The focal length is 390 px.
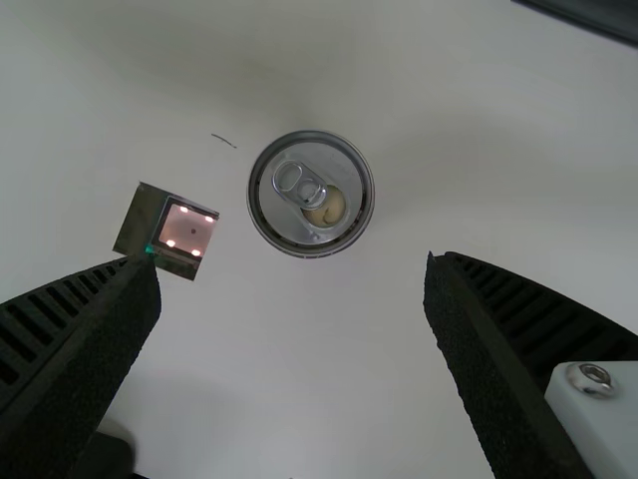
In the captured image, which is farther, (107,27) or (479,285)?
(107,27)

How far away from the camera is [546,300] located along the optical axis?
0.085 meters

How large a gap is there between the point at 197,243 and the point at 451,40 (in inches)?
10.52

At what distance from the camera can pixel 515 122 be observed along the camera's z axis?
12.66 inches

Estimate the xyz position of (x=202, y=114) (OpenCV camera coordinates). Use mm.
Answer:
(-95, -101, 317)

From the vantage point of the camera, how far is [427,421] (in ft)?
1.041

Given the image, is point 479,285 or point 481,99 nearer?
point 479,285

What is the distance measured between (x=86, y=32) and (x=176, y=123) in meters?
0.106

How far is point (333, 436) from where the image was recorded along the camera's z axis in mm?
316

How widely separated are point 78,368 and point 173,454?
0.292 meters

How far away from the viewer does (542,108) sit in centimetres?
32.2

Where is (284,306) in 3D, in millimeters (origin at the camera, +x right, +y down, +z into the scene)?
(-28, 55, 317)

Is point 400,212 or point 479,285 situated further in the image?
point 400,212

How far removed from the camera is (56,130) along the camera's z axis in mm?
316

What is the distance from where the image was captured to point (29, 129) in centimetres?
31.5

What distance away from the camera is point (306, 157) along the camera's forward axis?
0.313 meters

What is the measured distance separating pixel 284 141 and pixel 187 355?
190 mm

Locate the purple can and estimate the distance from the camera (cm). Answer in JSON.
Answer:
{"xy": [311, 193], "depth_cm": 28.2}
